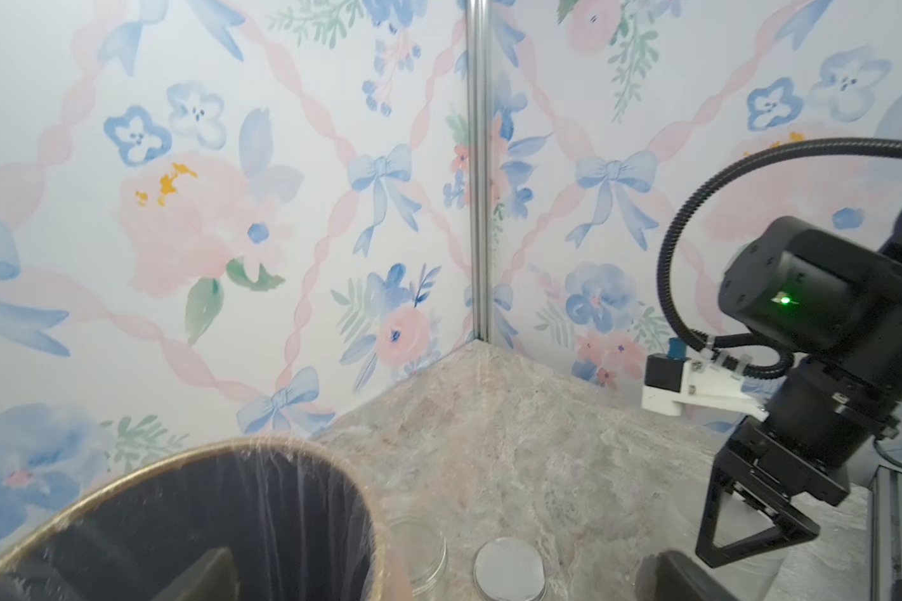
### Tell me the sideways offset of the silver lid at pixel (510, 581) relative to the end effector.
6.4 cm to the right

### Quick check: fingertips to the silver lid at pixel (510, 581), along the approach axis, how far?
24.3 cm

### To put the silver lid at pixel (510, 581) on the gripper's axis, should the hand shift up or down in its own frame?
down

